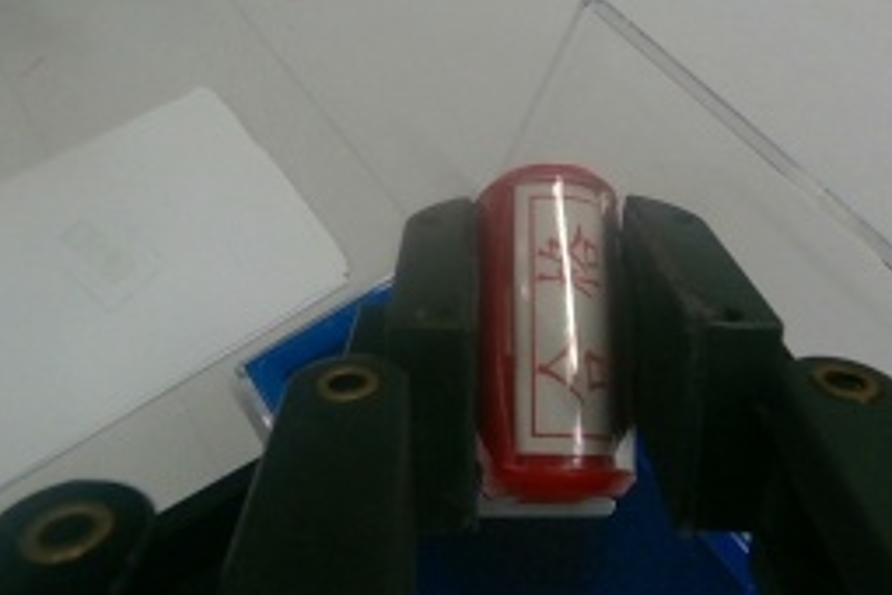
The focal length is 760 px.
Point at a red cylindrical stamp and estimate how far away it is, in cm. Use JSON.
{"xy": [554, 327], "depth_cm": 8.7}
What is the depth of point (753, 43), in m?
0.317
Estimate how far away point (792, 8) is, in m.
0.330
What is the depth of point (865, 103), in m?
0.300
